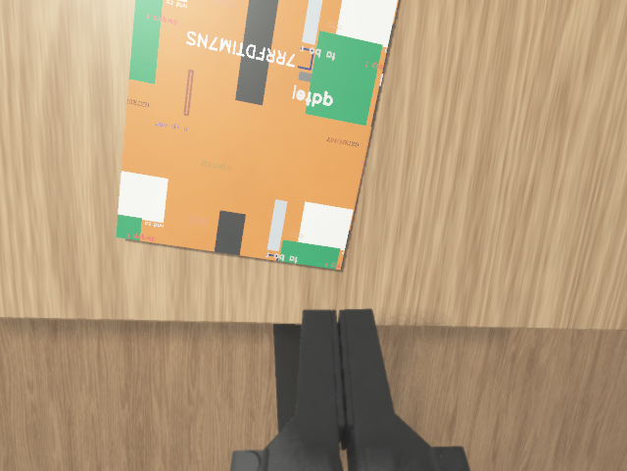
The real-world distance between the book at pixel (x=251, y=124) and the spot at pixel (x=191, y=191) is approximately 0.06 m.
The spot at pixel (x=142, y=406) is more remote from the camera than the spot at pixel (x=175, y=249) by 0.95 m.
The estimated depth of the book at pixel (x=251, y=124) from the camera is 0.27 m.
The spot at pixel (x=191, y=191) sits 0.28 m from the camera.
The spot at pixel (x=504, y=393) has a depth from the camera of 1.39 m.
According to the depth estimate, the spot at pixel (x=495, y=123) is 0.30 m from the camera.
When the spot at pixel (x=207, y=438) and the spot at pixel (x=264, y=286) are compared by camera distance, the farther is the spot at pixel (x=207, y=438).
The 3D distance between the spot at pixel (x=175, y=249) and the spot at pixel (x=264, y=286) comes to 0.07 m.
